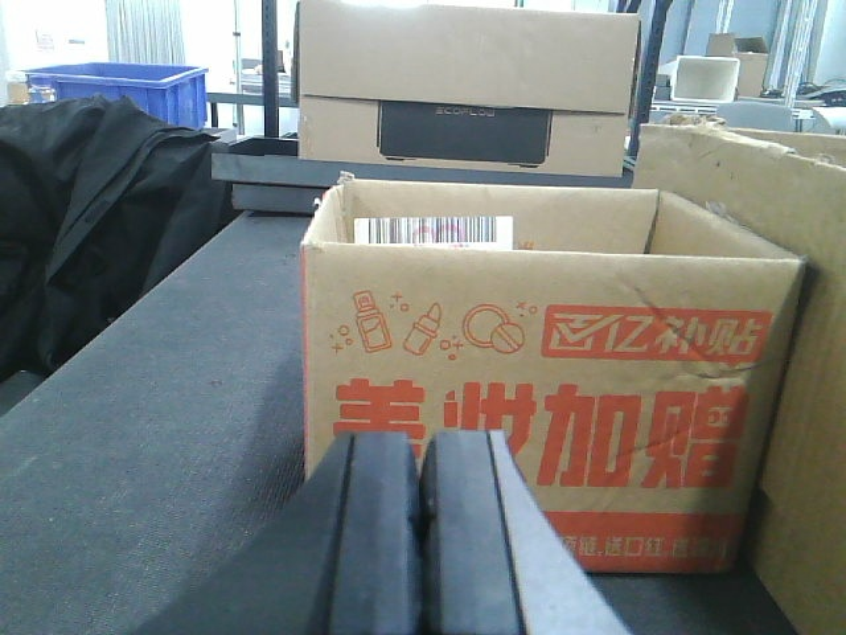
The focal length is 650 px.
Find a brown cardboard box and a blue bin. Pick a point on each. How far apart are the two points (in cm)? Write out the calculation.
Brown cardboard box: at (621, 340), depth ≈ 26.9 cm
Blue bin: at (165, 91), depth ≈ 140.6 cm
Offset in the image plane ≈ 75.2 cm
Depth offset = 140.6 − 26.9 = 113.7 cm
Straight-line distance = √(offset in the image plane² + depth offset²) = √(75.2² + 113.7²) = 136.3 cm
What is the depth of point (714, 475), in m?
0.294
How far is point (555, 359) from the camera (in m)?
0.271
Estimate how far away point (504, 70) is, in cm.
87.0
